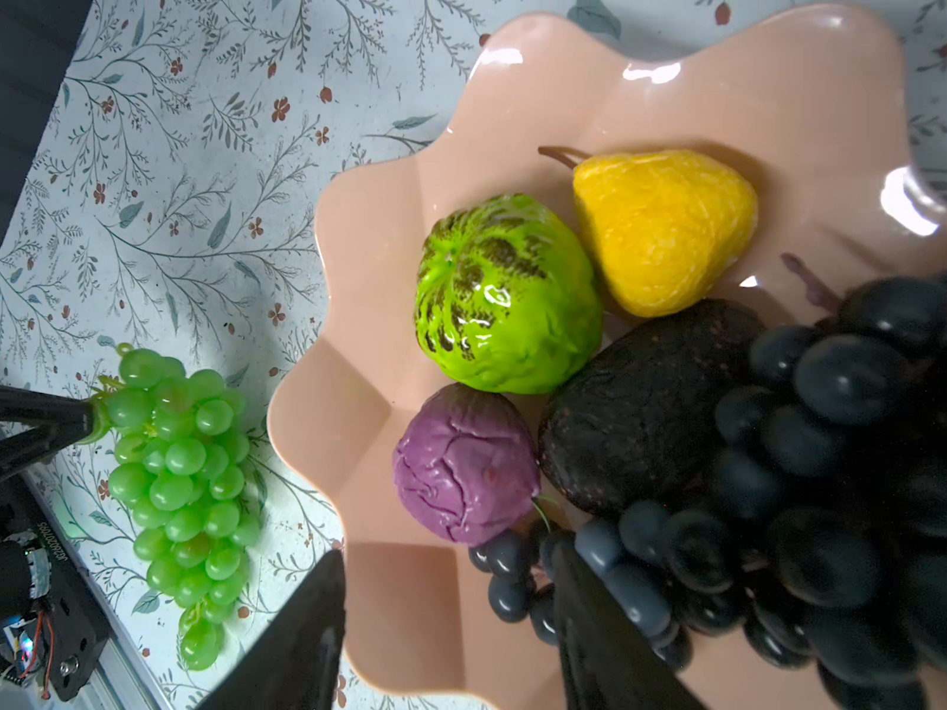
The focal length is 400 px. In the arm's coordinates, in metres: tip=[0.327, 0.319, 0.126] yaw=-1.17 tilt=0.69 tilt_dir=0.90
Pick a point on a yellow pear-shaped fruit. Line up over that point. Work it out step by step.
Yellow pear-shaped fruit: pixel (666, 226)
Where the gripper would land: (503, 513)
Gap right in the image: about 0.058 m
Gap up in the image: about 0.087 m
Image right, in the arm's axes = (cos(yaw), sin(yaw)) = (cos(-1.17), sin(-1.17)) = (0.390, -0.921)
Image up, in the arm's axes = (-sin(yaw), cos(yaw)) = (0.921, 0.390)
Move = gap right * image right + gap up * image up = 0.058 * (0.390, -0.921) + 0.087 * (0.921, 0.390) = (0.103, -0.019) m
Target = tip + move = (0.327, 0.319) + (0.103, -0.019) = (0.430, 0.300) m
Length of the move = sqrt(0.103^2 + (-0.019)^2) = 0.105 m
Lined up already (within 0.02 m)? 0.105 >= 0.02, so no
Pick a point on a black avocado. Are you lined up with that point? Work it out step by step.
Black avocado: pixel (643, 400)
Where the gripper would land: (503, 513)
Gap right in the image: about 0.048 m
Gap up in the image: about 0.037 m
Image right, in the arm's axes = (cos(yaw), sin(yaw)) = (cos(-1.17), sin(-1.17)) = (0.390, -0.921)
Image up, in the arm's axes = (-sin(yaw), cos(yaw)) = (0.921, 0.390)
Move = gap right * image right + gap up * image up = 0.048 * (0.390, -0.921) + 0.037 * (0.921, 0.390) = (0.053, -0.030) m
Target = tip + move = (0.327, 0.319) + (0.053, -0.030) = (0.380, 0.289) m
Length of the move = sqrt(0.053^2 + (-0.030)^2) = 0.061 m
Lined up (within 0.02 m)? 0.061 >= 0.02, so no
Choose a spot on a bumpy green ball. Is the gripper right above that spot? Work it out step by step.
Bumpy green ball: pixel (506, 294)
Where the gripper would land: (503, 513)
Gap right in the image: about 0.010 m
Gap up in the image: about 0.069 m
Image right, in the arm's axes = (cos(yaw), sin(yaw)) = (cos(-1.17), sin(-1.17)) = (0.390, -0.921)
Image up, in the arm's axes = (-sin(yaw), cos(yaw)) = (0.921, 0.390)
Move = gap right * image right + gap up * image up = 0.010 * (0.390, -0.921) + 0.069 * (0.921, 0.390) = (0.067, 0.018) m
Target = tip + move = (0.327, 0.319) + (0.067, 0.018) = (0.394, 0.337) m
Length of the move = sqrt(0.067^2 + 0.018^2) = 0.069 m
Lined up (within 0.02 m)? 0.069 >= 0.02, so no
